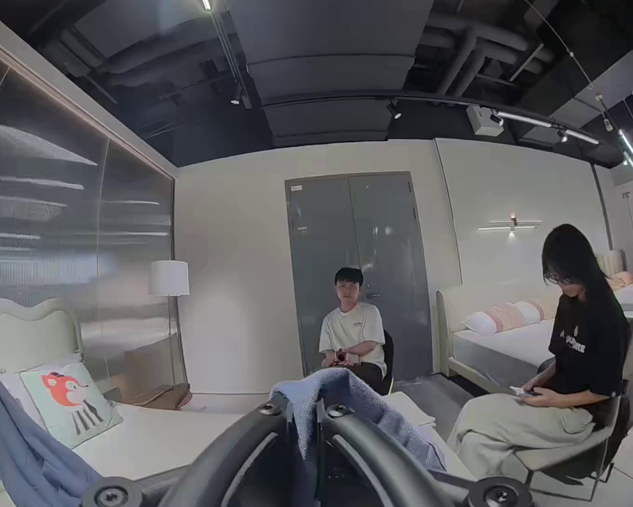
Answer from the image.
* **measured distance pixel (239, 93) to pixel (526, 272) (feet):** 11.9
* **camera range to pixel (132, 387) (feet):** 5.4
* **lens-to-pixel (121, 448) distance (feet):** 2.2
